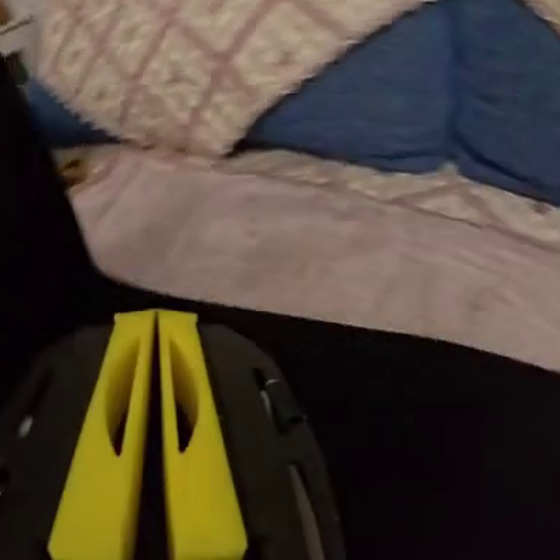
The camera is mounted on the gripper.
(1) Quick sanity check: point column 262, row 279 more than 1000 mm out from the camera?
[A] Yes
[B] No
Solution: [B] No
(2) How much distance separates the camera from point column 475, row 266?
[A] 978 mm
[B] 1809 mm
[C] 286 mm
[D] 529 mm
Solution: [D] 529 mm
(3) depth of point column 383, row 70
[A] 1072 mm
[B] 640 mm
Solution: [B] 640 mm
